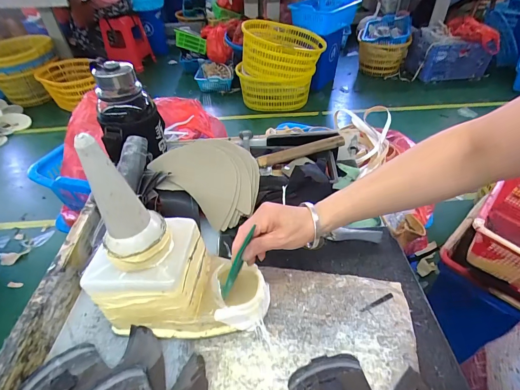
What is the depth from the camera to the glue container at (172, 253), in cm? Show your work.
Edge pixels: (74, 143), (270, 299)
Physical size across the view: about 29.0 cm
Apparent size = sqrt((270 - 74)^2 + (299 - 143)^2) = 251 px
Focal length: about 310 px
Depth = focal length * physical size / apparent size = 310 * 29.0 / 251 = 35.8 cm
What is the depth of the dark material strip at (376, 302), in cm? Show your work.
Edge pixels: (360, 311), (392, 294)
Physical size across the view: about 5.1 cm
Apparent size = sqrt((392 - 360)^2 + (311 - 294)^2) = 36 px
Depth = focal length * physical size / apparent size = 310 * 5.1 / 36 = 43.9 cm
